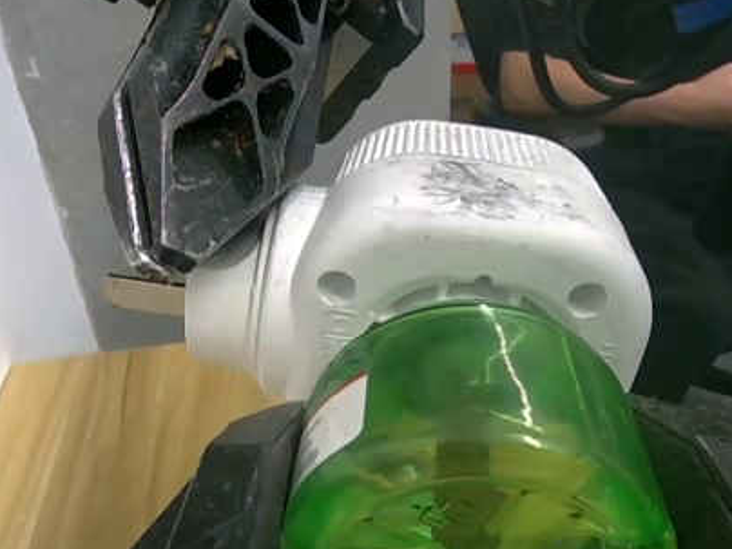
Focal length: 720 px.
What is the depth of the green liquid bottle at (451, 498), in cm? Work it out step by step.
Physical span ~ 3.8 cm
Edges: (290, 498), (658, 498)
Span in pixels = 658 - 290 = 368 px
Distance = focal length * physical span / span in pixels = 720 * 3.8 / 368 = 7.4 cm
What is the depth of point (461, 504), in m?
0.07
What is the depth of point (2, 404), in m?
0.49
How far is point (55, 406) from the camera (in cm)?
48.9
